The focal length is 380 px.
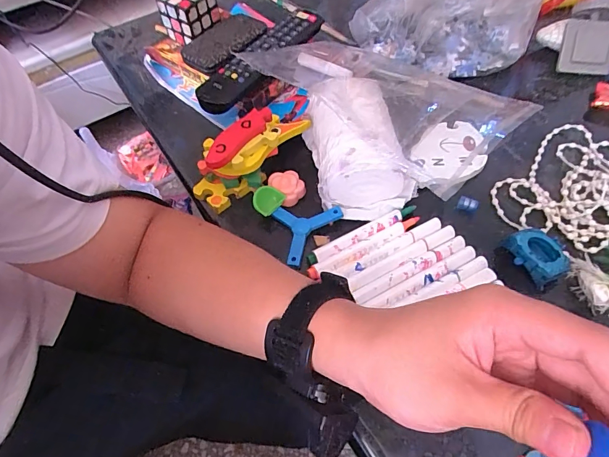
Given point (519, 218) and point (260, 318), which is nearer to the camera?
point (260, 318)

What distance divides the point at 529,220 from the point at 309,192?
0.282m

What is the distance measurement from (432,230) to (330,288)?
143 millimetres

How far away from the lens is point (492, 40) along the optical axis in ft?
1.515

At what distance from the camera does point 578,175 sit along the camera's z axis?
1.186 ft

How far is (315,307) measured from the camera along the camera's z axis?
0.760 feet

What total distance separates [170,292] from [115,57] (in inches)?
16.00

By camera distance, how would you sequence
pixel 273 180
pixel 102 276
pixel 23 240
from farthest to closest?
1. pixel 273 180
2. pixel 102 276
3. pixel 23 240

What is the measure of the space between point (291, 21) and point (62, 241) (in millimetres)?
353

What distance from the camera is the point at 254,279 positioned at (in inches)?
10.33

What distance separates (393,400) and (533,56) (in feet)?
1.653

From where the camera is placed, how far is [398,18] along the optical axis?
0.438 meters

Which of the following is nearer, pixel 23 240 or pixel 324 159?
pixel 23 240

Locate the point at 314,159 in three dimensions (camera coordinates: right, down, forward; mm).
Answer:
(10, -71, 391)

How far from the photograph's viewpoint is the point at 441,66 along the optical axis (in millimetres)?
449

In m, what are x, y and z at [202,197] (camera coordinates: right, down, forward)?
(-0.102, -0.031, 0.379)

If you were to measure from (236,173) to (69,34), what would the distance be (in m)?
0.636

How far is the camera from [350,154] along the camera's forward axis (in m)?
0.328

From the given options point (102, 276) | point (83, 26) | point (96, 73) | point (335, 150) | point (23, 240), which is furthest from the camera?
point (96, 73)

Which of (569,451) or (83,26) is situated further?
(83,26)

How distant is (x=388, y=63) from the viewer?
0.453m

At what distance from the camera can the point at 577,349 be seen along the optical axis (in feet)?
0.498

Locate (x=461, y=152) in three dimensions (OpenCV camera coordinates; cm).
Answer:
(15.9, -7.8, 38.8)
